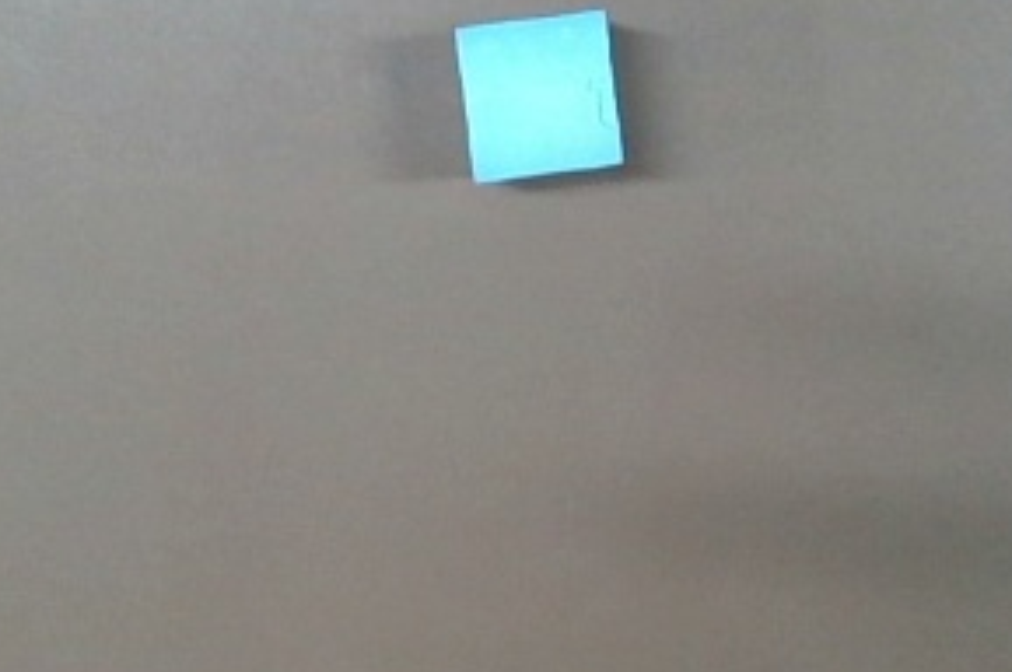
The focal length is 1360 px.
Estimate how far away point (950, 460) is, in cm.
60.6
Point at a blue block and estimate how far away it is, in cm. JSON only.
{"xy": [537, 75], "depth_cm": 52.5}
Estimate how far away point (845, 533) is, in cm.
61.4
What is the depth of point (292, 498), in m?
0.625
